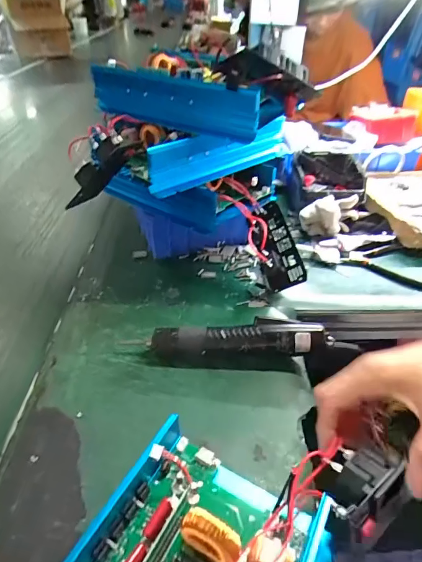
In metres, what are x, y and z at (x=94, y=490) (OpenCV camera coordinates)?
(-0.101, 0.182, 0.332)

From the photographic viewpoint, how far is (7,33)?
1.753 metres

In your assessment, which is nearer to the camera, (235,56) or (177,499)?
(177,499)

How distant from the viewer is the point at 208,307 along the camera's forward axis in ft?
1.690

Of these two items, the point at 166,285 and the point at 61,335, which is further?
the point at 166,285

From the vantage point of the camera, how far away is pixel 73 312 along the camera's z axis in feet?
1.655

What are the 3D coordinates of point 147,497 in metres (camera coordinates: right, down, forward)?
(-0.051, 0.174, 0.308)

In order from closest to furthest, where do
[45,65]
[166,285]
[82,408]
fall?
1. [82,408]
2. [166,285]
3. [45,65]

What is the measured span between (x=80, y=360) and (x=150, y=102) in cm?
33.3

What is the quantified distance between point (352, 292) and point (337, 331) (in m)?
0.067

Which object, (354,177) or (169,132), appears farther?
(354,177)

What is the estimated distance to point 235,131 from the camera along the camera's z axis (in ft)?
1.488

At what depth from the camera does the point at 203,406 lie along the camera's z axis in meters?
0.400

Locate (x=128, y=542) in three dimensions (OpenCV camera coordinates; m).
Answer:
(-0.061, 0.194, 0.283)

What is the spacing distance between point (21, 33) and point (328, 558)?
221.0cm

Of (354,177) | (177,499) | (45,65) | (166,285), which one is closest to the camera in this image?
(177,499)

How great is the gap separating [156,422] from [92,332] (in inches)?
6.06

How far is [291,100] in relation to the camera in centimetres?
46.2

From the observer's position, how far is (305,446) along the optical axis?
14.48 inches

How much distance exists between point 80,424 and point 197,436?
0.116m

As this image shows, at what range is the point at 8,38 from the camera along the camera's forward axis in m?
1.797

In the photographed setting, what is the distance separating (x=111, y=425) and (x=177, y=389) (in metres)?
0.077

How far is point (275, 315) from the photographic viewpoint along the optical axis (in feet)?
1.655
